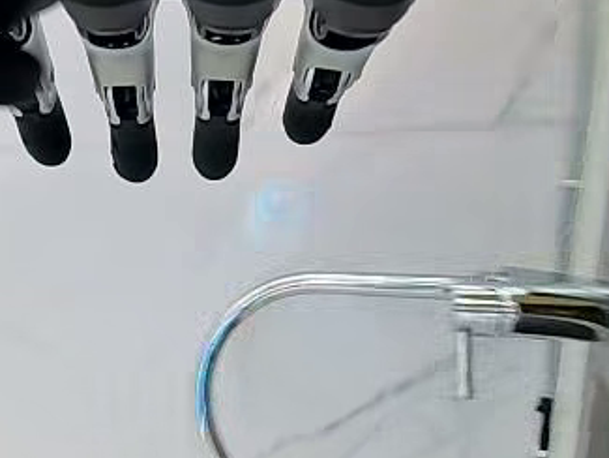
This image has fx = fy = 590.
depth of the spot at pixel 38,213 (inches): 24.4
the spot at pixel 381,374 depth (inches): 23.9
camera-to-spot at pixel 210,156 distance (inches): 7.5
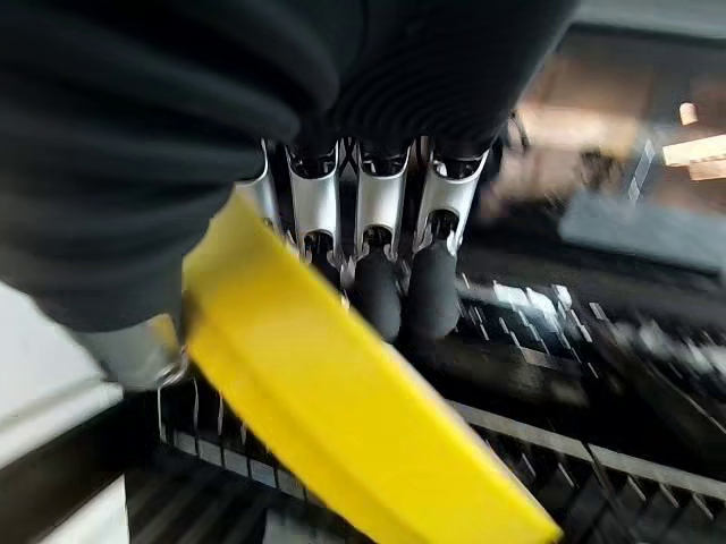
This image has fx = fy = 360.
depth of the spot at pixel 447,448 (inches): 3.6
the spot at pixel 90,291 depth (inches): 2.8
camera-to-spot at pixel 522,24 distance (inches): 2.2
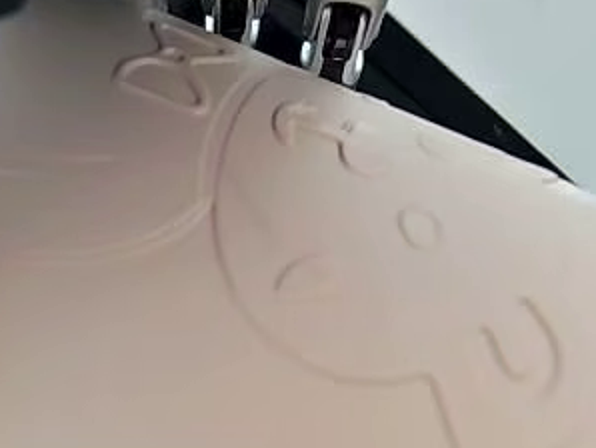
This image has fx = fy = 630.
depth of the spot at pixel 357,289 (inches): 3.5
the spot at pixel 137,433 depth (inches): 3.1
camera-to-spot at pixel 467,211 distance (inches): 3.7
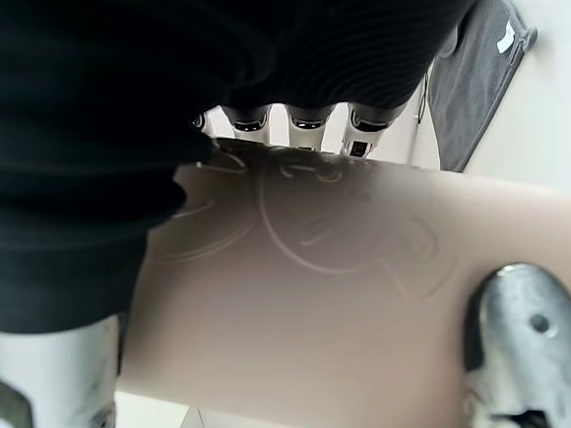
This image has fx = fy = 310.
depth of the spot at pixel 522,414 (inches): 2.5
the spot at pixel 457,81 depth (inches): 19.6
camera-to-spot at pixel 161,220 distance (inches): 2.4
